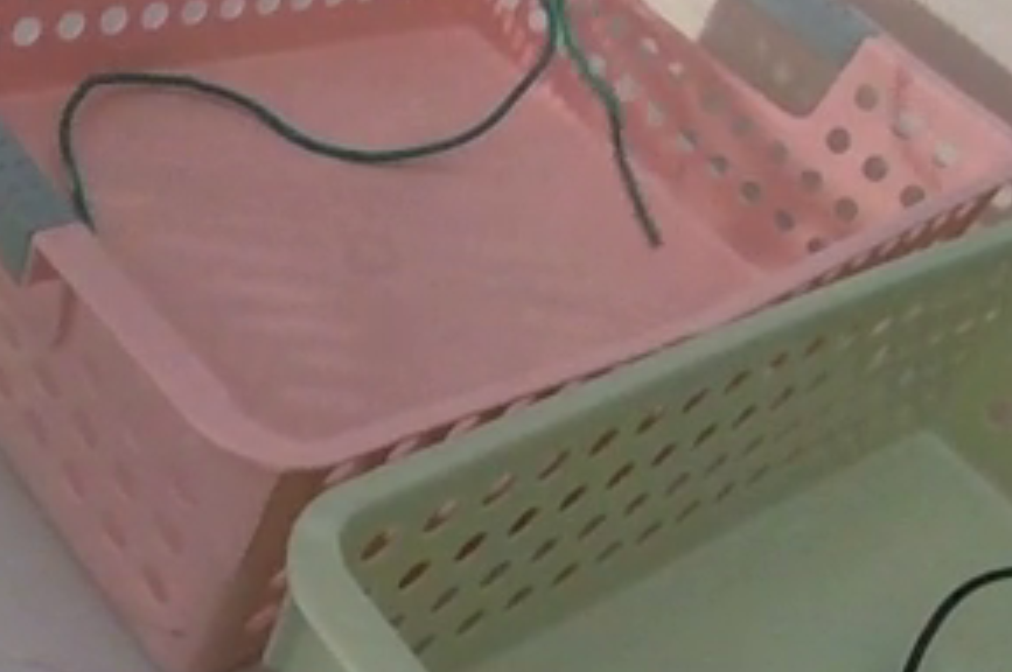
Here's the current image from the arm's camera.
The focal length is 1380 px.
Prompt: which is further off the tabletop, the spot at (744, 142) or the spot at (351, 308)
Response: the spot at (744, 142)

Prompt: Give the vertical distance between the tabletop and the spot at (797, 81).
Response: approx. 5.9 cm

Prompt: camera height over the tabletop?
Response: approx. 23.5 cm

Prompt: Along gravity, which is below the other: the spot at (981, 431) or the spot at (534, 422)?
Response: the spot at (981, 431)

